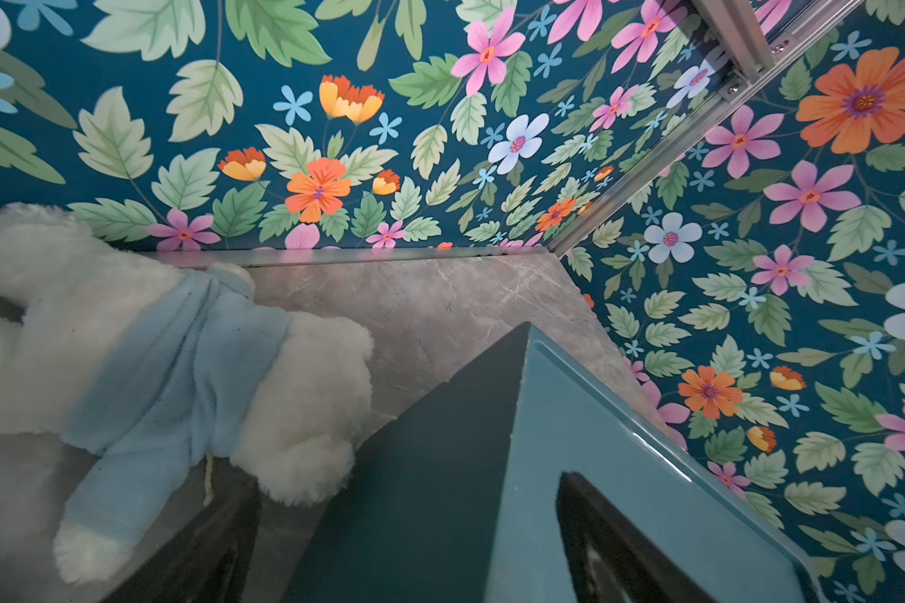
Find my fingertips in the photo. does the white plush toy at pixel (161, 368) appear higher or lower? The white plush toy at pixel (161, 368) is higher in the photo.
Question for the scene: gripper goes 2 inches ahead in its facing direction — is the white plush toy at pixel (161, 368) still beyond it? yes
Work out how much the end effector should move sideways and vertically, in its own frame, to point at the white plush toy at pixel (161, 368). It's 5.9 inches left and 1.6 inches down.
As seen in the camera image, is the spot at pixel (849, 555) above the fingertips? No.
